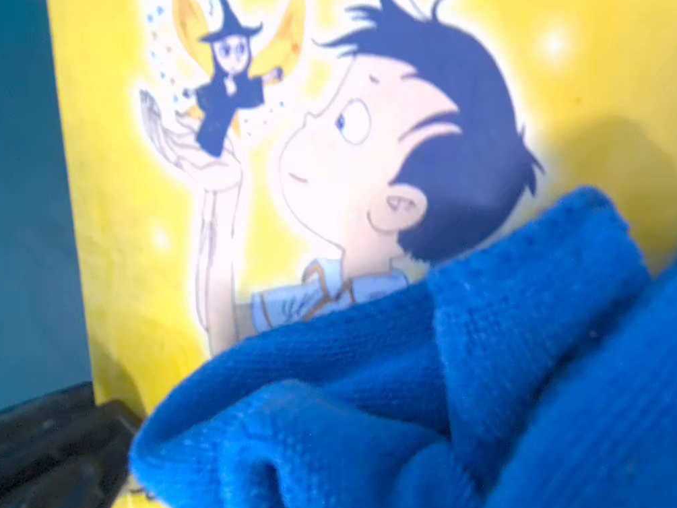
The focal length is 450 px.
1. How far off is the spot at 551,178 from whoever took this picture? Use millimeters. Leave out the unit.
76
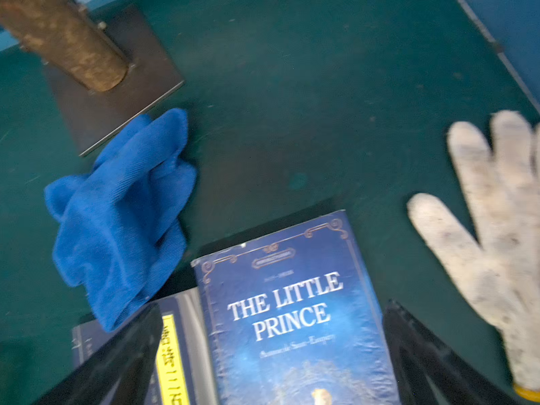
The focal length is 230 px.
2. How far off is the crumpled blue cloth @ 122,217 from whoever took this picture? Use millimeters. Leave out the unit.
185
